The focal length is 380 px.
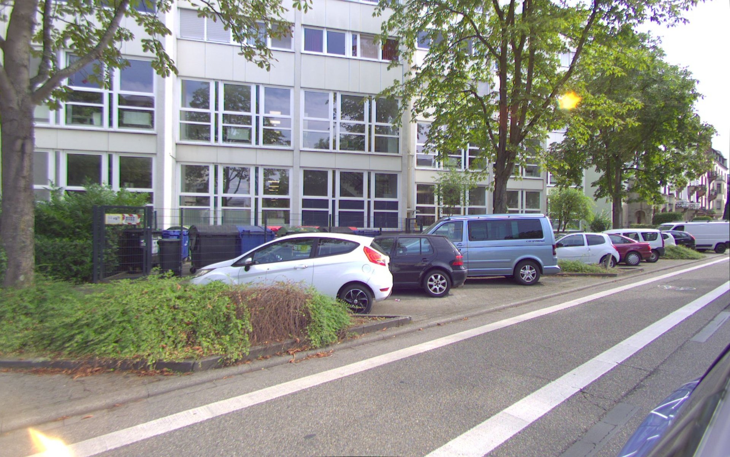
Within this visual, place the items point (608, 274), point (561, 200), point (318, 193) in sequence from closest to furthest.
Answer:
point (608, 274)
point (318, 193)
point (561, 200)

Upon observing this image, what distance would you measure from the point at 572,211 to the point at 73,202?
105 ft

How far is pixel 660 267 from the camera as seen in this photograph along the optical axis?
14.7 meters

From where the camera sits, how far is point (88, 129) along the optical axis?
14546mm

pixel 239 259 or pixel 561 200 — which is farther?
pixel 561 200

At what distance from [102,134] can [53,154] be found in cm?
185

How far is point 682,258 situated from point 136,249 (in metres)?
25.5

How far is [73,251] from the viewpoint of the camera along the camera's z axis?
9.21 meters

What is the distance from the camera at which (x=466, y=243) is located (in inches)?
420

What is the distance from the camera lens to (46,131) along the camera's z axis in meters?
14.3

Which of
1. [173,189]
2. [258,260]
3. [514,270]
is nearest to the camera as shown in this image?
[258,260]

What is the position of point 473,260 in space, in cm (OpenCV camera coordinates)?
(320, 98, 1065)

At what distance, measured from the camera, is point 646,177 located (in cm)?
2377

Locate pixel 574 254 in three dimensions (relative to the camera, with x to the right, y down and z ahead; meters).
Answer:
(8.49, 1.15, 14.93)

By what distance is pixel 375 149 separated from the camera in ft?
69.2

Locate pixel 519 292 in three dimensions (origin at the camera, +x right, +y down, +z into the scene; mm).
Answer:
(3725, 1541, 8835)

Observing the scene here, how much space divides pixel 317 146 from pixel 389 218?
6.73 m

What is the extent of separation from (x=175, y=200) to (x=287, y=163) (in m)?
5.20

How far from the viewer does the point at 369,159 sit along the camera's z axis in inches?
741

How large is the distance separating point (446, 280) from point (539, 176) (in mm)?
22326

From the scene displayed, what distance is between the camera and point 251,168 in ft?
57.8

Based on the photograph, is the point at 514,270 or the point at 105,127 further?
the point at 105,127

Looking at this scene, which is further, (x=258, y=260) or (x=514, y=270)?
(x=514, y=270)
